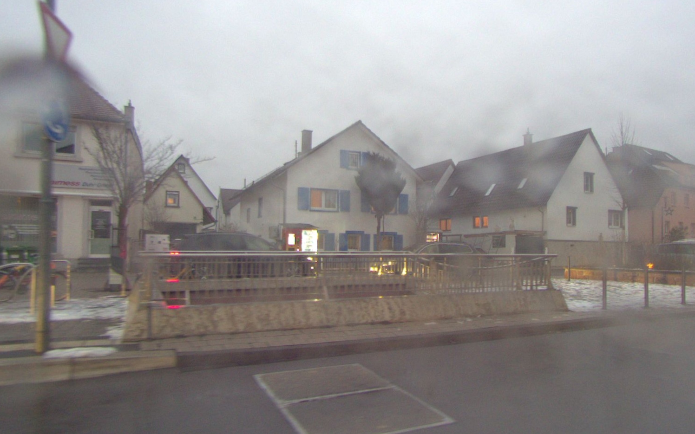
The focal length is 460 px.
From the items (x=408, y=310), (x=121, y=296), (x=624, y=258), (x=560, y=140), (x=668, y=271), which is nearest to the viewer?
(x=408, y=310)

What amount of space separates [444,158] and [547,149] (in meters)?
11.8

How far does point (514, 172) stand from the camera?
3529 centimetres

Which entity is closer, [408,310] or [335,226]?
[408,310]

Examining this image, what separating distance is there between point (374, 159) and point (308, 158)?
3547mm

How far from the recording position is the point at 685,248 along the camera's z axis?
1576 centimetres

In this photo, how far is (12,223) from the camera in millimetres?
18802

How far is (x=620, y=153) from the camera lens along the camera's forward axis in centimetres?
1866

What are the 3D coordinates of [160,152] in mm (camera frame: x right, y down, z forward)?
(-5585, -1856, 13869)

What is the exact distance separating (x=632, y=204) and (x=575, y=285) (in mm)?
33000

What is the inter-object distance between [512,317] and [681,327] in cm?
276

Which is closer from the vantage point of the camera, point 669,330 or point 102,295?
point 669,330

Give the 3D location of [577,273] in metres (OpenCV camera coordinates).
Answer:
(9.29, 2.18, 18.22)

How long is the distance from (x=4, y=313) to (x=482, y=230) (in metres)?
28.7

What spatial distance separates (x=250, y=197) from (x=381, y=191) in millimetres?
11704

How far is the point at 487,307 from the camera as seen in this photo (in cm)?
799

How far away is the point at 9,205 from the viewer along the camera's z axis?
62.2 ft

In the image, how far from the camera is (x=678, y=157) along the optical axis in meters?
52.7

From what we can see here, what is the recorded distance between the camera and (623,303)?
390 inches

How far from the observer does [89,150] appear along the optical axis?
64.7ft

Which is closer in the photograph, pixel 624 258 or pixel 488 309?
pixel 488 309

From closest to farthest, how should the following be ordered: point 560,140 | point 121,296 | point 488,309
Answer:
point 488,309 → point 121,296 → point 560,140

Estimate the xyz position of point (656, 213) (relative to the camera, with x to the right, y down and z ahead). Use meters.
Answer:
(27.58, -0.29, 40.40)
